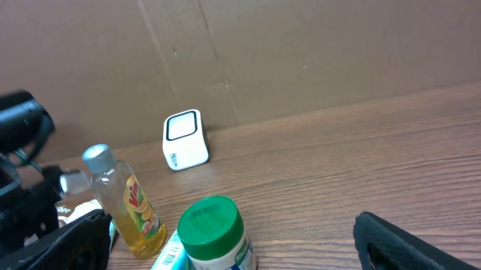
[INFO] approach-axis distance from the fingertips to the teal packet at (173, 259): 11 centimeters.
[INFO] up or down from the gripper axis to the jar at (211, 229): Down.
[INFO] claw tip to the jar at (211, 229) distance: 15 centimeters.
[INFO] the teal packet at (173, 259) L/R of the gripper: Left.
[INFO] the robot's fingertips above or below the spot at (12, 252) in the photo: Above.
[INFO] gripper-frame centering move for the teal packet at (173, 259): 7 centimeters to the left, then 16 centimeters down.
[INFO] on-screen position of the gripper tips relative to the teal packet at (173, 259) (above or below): Above.
